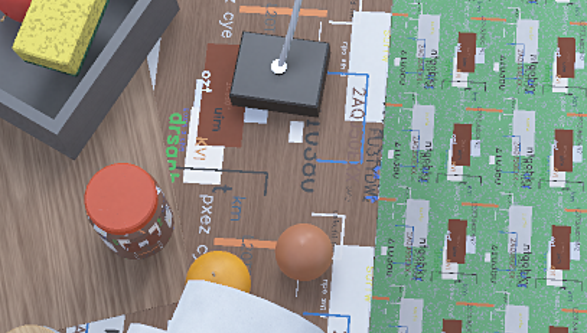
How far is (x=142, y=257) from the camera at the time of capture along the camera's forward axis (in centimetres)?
131.4

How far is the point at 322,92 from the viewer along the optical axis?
1361 mm

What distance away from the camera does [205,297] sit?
32.43 inches

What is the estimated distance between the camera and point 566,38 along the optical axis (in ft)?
7.306

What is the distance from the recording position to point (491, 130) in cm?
218.1

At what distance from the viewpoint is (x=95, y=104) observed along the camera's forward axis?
134.5 cm

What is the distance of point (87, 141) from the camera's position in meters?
1.372

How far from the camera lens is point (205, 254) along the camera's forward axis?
1.275 m
